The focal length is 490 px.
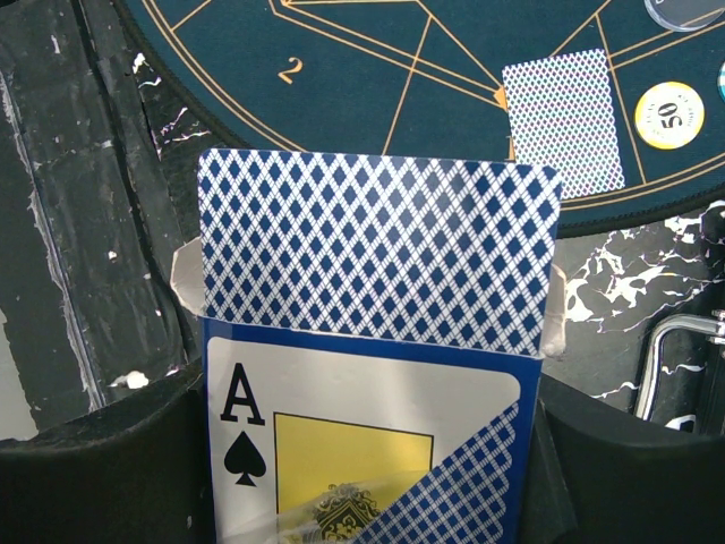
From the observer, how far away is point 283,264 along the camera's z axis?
0.288 ft

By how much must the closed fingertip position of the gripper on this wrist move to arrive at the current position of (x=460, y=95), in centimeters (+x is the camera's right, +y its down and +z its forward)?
(6.3, -13.2, 16.1)

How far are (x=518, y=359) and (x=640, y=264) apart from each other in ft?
0.91

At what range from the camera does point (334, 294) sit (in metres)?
0.09

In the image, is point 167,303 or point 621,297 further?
point 167,303

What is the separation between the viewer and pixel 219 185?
89 millimetres

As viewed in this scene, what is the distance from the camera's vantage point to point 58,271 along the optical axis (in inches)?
13.71

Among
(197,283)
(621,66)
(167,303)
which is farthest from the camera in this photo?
(167,303)

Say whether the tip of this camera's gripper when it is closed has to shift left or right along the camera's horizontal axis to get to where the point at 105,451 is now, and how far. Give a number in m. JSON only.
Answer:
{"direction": "left", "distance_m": 0.032}

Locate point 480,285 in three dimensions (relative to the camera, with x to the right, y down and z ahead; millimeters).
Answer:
(19, 2, 80)

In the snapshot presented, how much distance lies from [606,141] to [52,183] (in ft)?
1.23

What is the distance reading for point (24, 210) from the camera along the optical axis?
0.35 metres

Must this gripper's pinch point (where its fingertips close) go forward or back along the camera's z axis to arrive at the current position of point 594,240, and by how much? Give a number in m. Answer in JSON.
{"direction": "forward", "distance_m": 0.163}

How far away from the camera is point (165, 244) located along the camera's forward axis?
344 millimetres

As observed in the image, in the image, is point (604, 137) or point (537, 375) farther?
point (604, 137)

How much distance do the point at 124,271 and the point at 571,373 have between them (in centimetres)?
31.4

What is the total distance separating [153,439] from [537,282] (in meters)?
0.07

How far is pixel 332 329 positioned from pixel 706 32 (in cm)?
33.3

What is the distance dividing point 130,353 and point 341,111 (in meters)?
0.22

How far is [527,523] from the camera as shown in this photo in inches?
3.46

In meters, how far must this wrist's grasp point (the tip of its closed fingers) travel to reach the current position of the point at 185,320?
0.23

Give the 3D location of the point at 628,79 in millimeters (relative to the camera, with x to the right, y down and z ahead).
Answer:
(163, -118, 299)

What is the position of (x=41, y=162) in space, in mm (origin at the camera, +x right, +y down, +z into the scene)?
(-228, -78, 348)

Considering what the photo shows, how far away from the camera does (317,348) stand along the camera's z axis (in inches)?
3.50

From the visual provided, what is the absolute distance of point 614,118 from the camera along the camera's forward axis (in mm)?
301

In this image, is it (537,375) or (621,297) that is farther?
(621,297)

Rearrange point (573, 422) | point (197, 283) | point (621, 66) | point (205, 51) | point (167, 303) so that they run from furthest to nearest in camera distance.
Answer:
point (167, 303) > point (205, 51) > point (621, 66) > point (197, 283) > point (573, 422)
